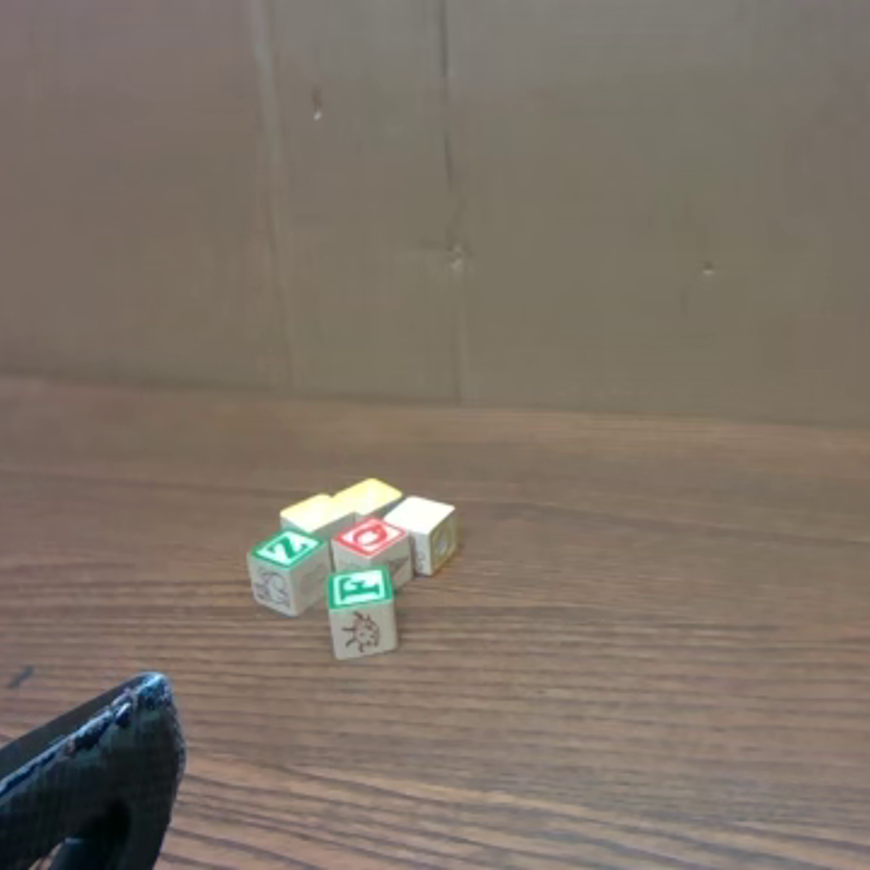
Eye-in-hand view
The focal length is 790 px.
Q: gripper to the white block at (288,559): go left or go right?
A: Left
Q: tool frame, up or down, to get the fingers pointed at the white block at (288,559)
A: Down
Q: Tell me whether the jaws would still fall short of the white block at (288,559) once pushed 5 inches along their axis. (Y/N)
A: Y
